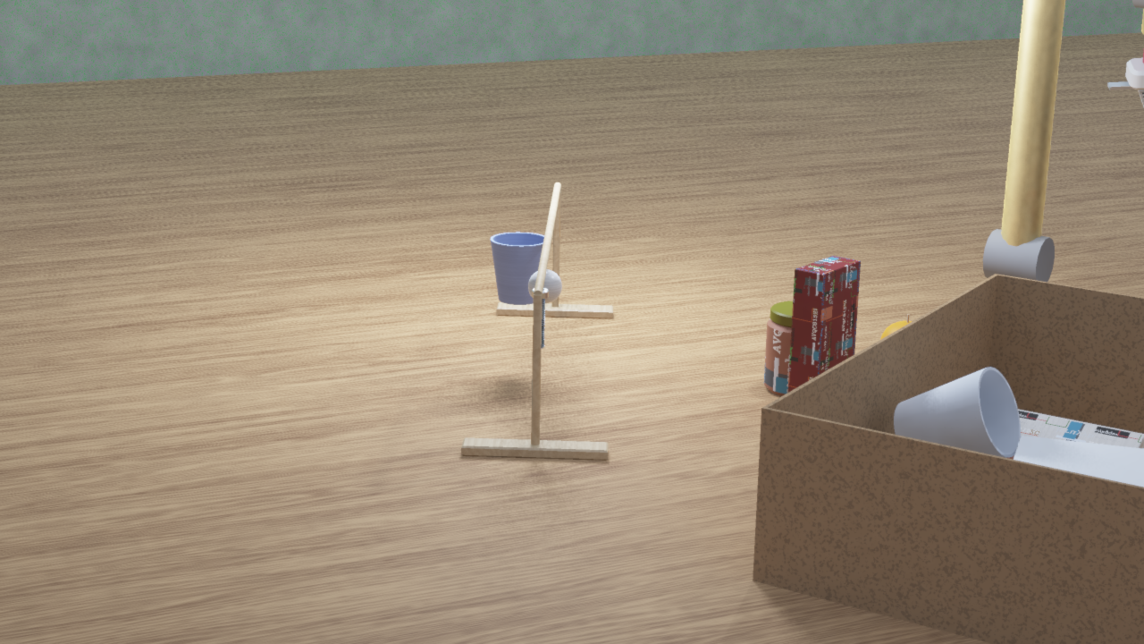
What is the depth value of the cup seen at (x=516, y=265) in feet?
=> 7.5 feet
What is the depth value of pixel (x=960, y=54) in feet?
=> 17.1 feet
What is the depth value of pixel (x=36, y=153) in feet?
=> 11.9 feet
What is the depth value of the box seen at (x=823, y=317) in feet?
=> 7.1 feet
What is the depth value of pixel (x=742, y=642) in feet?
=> 5.4 feet
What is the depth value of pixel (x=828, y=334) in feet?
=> 7.1 feet
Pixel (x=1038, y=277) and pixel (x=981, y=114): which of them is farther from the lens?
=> pixel (x=981, y=114)
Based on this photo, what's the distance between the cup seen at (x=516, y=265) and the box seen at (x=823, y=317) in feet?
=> 1.3 feet
